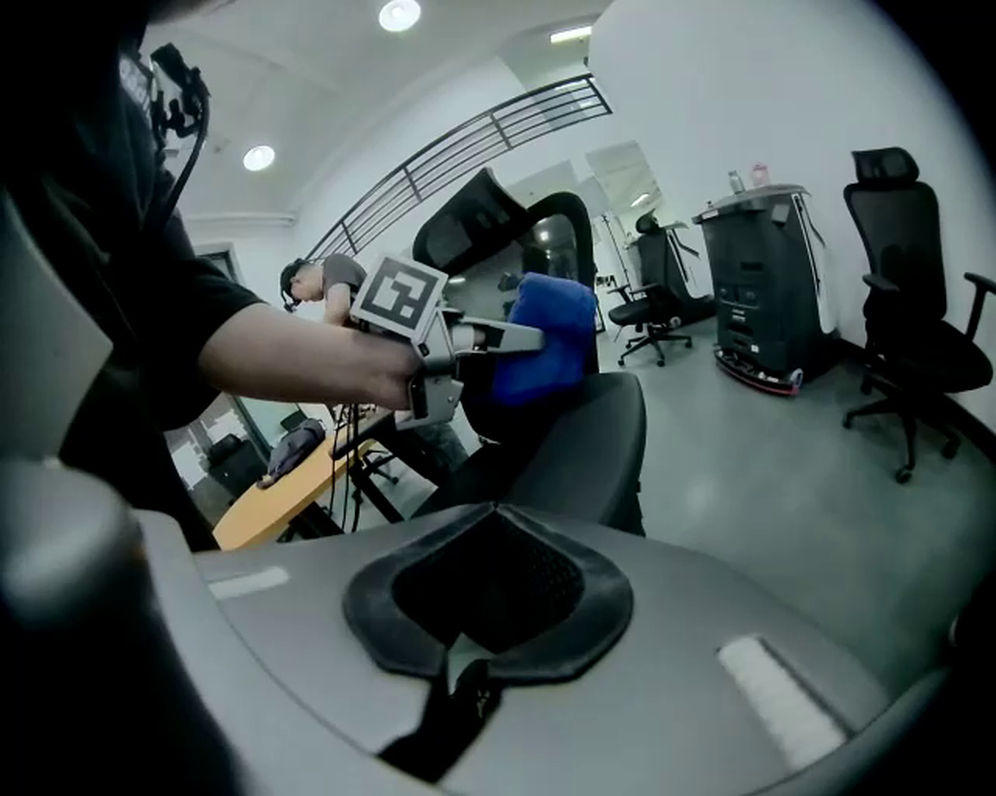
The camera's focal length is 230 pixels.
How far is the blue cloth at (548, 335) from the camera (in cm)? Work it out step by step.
Physical size ≈ 13.7 cm
Opposite edges: (531, 399), (563, 281)
Size in the image = √((563 - 531)² + (399 - 281)²) = 122 px
Distance = focal length × physical size / size in the image = 230 × 13.7 / 122 = 25.8 cm
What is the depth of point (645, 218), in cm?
156.7
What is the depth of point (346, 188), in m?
2.917
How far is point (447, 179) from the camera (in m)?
2.760
